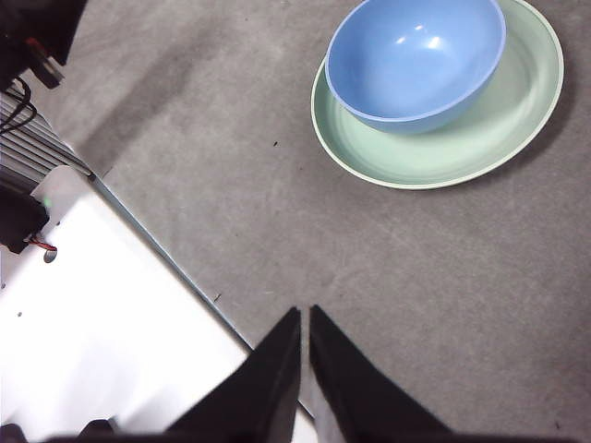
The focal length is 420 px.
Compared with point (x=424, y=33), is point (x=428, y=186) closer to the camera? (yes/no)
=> Yes
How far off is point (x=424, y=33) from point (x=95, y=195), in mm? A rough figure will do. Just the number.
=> 375
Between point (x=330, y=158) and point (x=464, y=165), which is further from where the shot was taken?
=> point (x=330, y=158)
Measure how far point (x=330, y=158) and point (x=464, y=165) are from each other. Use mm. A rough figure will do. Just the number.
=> 115
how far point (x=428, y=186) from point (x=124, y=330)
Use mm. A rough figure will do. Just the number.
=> 298
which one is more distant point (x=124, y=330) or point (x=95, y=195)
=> point (x=95, y=195)
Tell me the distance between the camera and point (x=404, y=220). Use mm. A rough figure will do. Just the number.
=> 334
